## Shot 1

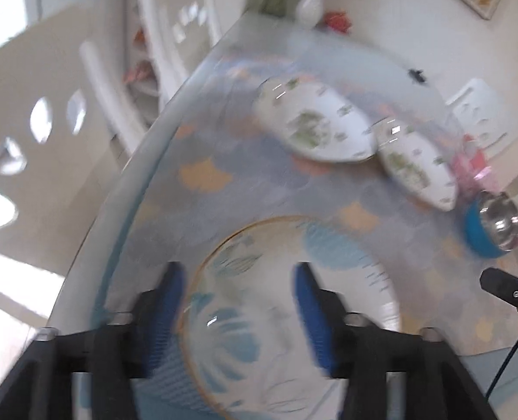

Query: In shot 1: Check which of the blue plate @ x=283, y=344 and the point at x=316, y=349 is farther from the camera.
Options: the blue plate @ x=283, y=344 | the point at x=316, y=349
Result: the blue plate @ x=283, y=344
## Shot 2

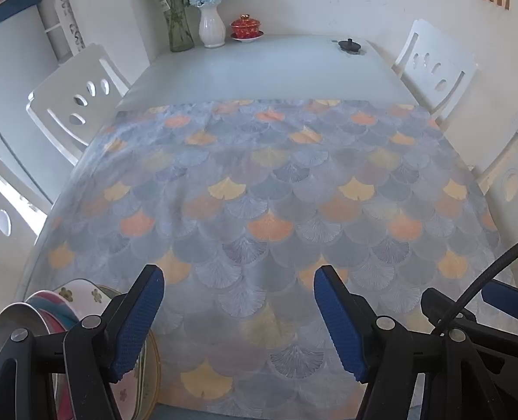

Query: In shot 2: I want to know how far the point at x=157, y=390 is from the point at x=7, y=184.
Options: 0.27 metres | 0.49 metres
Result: 0.49 metres
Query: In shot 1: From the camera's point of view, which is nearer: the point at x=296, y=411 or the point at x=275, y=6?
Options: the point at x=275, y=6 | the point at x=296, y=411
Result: the point at x=296, y=411
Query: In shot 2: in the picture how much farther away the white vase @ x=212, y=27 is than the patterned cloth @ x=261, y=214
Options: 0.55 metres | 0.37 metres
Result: 0.37 metres
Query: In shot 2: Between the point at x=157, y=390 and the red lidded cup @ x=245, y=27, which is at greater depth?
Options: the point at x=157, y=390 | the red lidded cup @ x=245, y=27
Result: the red lidded cup @ x=245, y=27
